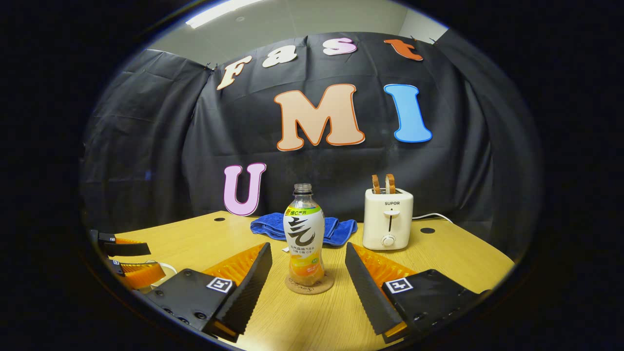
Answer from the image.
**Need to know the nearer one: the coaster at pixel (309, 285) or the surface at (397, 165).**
the coaster at pixel (309, 285)

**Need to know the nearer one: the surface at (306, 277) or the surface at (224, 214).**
the surface at (306, 277)

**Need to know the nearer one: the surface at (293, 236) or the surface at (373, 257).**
the surface at (373, 257)

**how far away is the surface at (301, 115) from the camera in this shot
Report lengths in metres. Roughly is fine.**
roughly 0.63 m

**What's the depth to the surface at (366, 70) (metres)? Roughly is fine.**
roughly 0.53 m

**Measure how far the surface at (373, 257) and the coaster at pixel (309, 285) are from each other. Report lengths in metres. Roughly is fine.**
roughly 0.20 m

